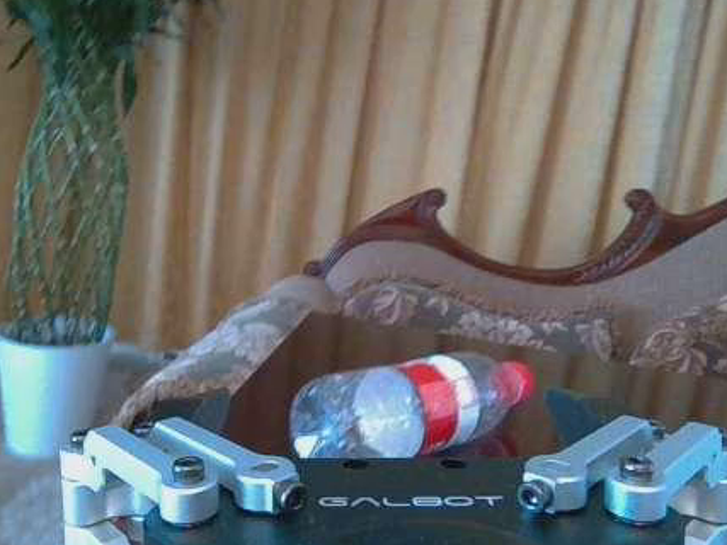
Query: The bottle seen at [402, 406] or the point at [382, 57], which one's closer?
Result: the bottle seen at [402, 406]
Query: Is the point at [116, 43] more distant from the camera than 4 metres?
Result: no
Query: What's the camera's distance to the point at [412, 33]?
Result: 2.33 metres
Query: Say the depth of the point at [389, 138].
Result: 2.41 metres
